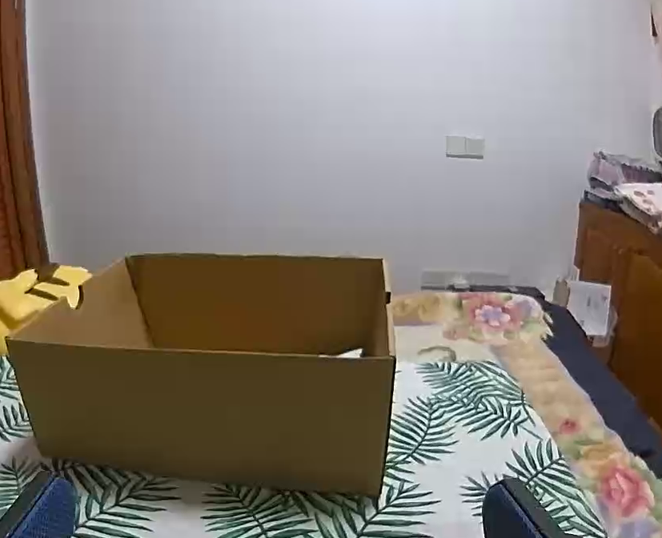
### How much distance separates the camera from the surface at x=231, y=179 (feet)? Round it.
7 ft

### What's the z-distance of the surface at x=324, y=240 from the camera (feet)? Round it.
7 ft

### Judging by depth only, is the surface at x=298, y=261 nearer to the viewer than the surface at x=186, y=534? Answer yes or no.
no

### In this picture, how far from the camera is the surface at x=20, y=6 (feet)? Round it.
6 ft

